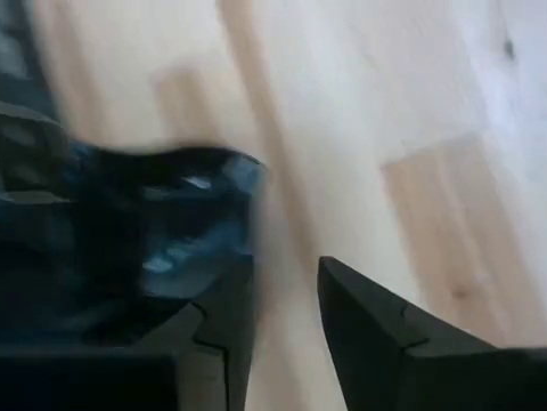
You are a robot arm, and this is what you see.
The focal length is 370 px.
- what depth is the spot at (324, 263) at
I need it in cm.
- About 10.3 centimetres
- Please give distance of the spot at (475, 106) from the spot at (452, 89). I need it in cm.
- About 1.1 centimetres
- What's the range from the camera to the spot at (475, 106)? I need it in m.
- About 0.150 metres
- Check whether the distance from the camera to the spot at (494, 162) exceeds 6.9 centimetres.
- Yes
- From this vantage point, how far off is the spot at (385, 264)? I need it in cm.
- About 16.1 centimetres
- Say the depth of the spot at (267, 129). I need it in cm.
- About 17.3 centimetres
